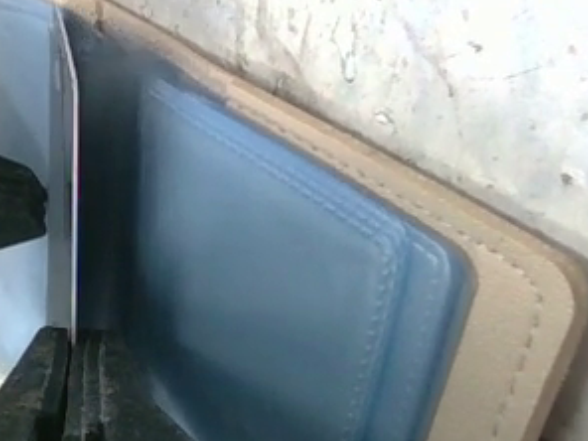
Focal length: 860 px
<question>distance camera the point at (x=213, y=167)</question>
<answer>It's roughly 5.2 inches from the lens.</answer>
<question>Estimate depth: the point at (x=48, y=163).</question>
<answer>The camera is 6.9 inches from the point at (x=48, y=163).</answer>
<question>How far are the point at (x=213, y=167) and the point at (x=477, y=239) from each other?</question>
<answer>Looks like 1.9 inches.</answer>
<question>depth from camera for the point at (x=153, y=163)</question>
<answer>About 5.7 inches.</answer>
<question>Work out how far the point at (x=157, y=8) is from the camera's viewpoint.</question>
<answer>Roughly 5.7 inches.</answer>
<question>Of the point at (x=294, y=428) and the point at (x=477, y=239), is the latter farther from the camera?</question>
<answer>No</answer>
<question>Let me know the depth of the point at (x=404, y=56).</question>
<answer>Depth: 4.2 inches.</answer>
